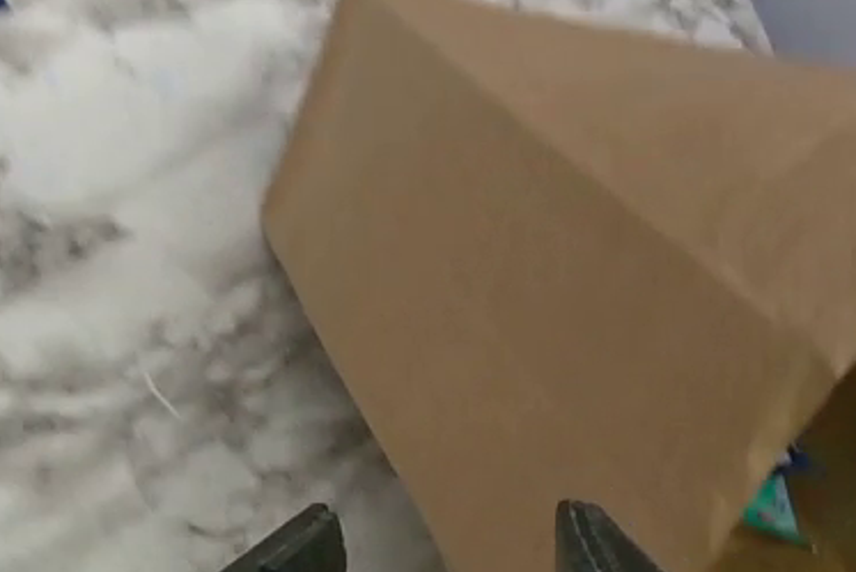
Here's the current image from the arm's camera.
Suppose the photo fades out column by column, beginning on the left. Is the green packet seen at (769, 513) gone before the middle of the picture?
No
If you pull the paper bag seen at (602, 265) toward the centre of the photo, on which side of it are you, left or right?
Left
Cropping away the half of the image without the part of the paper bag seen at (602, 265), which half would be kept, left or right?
Right
